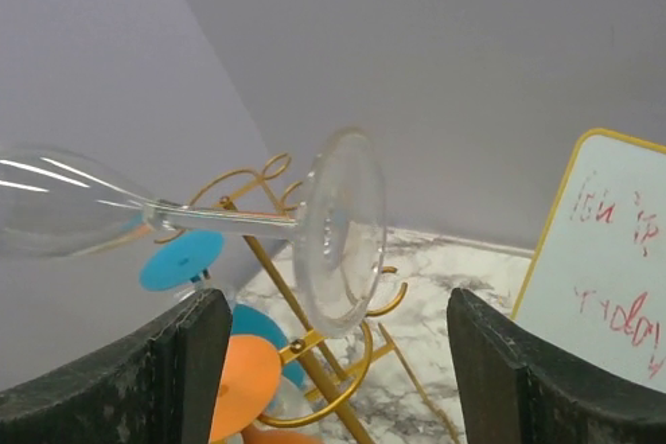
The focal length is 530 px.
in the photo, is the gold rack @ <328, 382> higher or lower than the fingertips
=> lower
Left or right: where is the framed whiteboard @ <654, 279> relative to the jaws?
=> right
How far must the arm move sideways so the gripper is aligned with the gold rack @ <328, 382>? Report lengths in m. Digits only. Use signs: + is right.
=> -0.009
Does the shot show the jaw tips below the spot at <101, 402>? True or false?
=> false
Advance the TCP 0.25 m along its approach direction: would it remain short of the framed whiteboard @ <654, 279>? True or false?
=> false
